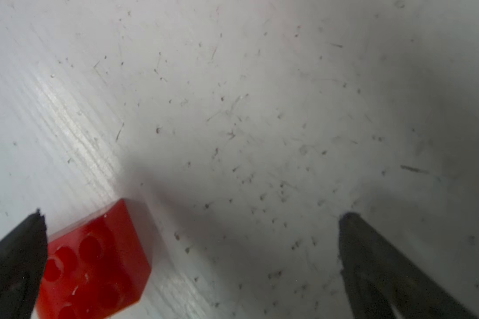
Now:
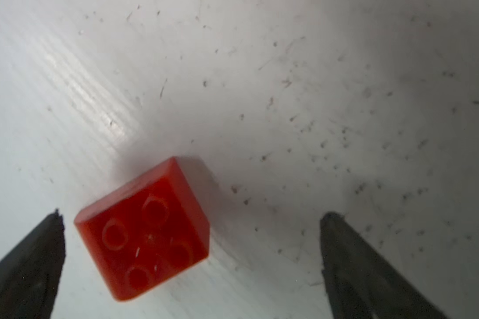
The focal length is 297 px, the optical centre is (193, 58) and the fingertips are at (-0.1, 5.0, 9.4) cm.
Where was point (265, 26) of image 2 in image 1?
[214, 82]
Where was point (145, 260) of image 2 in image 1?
[77, 299]
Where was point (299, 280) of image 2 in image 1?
out of view
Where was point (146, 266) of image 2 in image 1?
[77, 306]
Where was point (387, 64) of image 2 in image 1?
[322, 125]
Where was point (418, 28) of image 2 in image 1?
[349, 94]
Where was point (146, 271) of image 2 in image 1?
[75, 311]
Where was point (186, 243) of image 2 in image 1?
[118, 287]
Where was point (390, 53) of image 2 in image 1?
[325, 114]
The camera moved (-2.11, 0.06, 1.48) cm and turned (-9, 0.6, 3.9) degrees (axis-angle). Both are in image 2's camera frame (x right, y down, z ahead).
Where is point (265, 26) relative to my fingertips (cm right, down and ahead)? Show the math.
In image 1: (214, 82)
Lens distortion: small
With the camera's turn undone = (214, 82) rotated by (9, -0.6, -3.9) degrees = (211, 34)
Disparity in x = 211 - 265 = -54 px
Pixels from centre = 211 - 193 = 18 px
Depth = (focal length × move right - pixels from centre × move ahead) / disparity = (297 × (-2.11) - 18 × 1.48) / (-54) = (-626.67 - 26.64) / (-54) = -653.31 / (-54) = 12.1 cm
Right of the camera = (x - centre x) × depth / focal length = (265 - 193) × 12.1 / 297 = 2.9 cm
Down from the camera = (y - centre y) × depth / focal length = (26 - 58) × 12.1 / 297 = -1.3 cm
Offset = (right, down, depth) - fingertips = (2.9, -1.3, 12.1) - (-0.1, 5.0, 9.4) = (3.0, -6.3, 2.7) cm
Between the fingers? no
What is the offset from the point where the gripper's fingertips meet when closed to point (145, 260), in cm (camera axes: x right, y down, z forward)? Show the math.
In image 1: (77, 299)
Lens distortion: small
With the camera's turn undone = (77, 299) rotated by (9, -0.6, -3.9) degrees = (99, 237)
Disparity in x = 99 - 145 = -46 px
Pixels from centre = 99 - 193 = -94 px
Depth = (focal length × move right - pixels from centre × move ahead) / disparity = (297 × (-2.11) - (-94) × 1.48) / (-46) = (-626.67 - (-139.12)) / (-46) = -487.55 / (-46) = 10.6 cm
Right of the camera ≈ -1.7 cm
Down from the camera ≈ 6.8 cm
Offset = (right, down, depth) - fingertips = (-1.7, 6.8, 10.6) - (-0.1, 5.0, 9.4) = (-1.6, 1.8, 1.2) cm
Between the fingers? no
